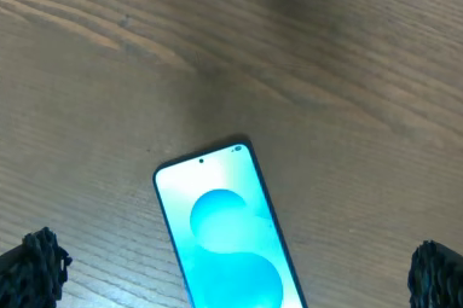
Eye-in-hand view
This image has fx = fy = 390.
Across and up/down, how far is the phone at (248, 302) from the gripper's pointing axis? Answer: right 0.009 metres, down 0.159 metres
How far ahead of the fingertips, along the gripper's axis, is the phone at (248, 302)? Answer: 0.121 metres
